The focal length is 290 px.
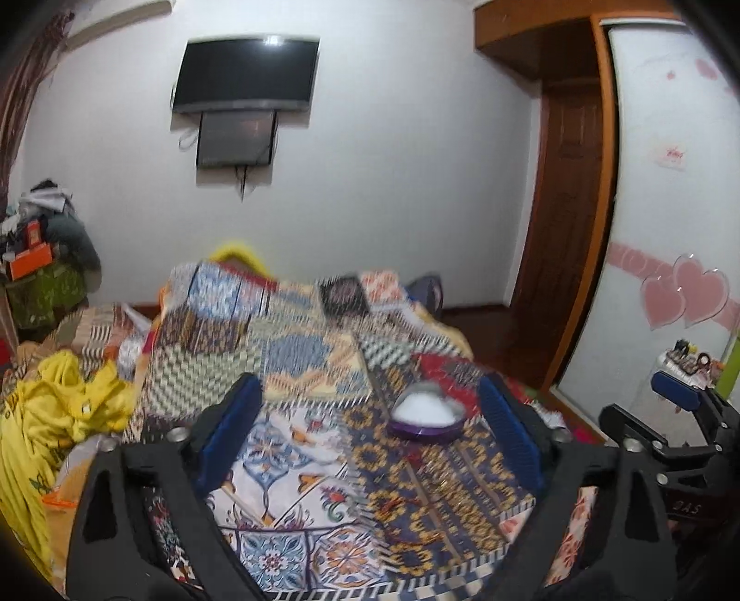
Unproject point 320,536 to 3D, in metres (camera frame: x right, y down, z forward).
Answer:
(-0.044, 0.207, 0.180)

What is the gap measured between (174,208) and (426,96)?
157.9 centimetres

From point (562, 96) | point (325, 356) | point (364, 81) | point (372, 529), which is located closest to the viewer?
point (372, 529)

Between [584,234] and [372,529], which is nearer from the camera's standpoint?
[372,529]

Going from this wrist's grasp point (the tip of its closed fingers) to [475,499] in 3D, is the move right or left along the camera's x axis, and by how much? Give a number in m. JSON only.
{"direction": "right", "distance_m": 0.111}

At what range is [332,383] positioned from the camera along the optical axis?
42.9 centimetres

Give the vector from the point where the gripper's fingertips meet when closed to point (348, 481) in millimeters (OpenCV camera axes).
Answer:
(-24, 166, 134)

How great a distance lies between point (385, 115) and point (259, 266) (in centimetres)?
110.8

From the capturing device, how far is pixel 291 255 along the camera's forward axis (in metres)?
1.52

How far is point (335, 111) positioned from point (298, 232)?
27.83 inches

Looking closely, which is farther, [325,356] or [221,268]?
[221,268]

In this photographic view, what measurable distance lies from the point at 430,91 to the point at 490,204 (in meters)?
0.91

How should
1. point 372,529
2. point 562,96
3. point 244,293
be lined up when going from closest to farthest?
1. point 372,529
2. point 244,293
3. point 562,96

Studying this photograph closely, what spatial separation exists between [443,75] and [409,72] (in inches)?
9.92

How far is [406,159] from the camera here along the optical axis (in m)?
1.52

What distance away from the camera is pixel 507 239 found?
6.693 ft

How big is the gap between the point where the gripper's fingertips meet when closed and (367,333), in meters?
0.62

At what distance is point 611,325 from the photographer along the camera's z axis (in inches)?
34.48

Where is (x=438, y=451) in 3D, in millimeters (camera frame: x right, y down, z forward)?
(83, 188, 307)

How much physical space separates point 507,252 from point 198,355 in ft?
7.24

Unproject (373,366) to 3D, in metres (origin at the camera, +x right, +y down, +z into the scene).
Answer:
(0.005, 0.117, 0.478)

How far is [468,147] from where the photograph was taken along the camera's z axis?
1620 millimetres

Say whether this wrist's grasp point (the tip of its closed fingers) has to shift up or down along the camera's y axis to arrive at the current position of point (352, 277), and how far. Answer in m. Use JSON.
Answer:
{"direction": "up", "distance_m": 0.107}

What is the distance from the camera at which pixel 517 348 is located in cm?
182.2

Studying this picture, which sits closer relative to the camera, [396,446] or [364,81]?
[396,446]

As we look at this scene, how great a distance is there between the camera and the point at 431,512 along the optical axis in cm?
22.4

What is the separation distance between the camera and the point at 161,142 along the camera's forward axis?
3.305ft
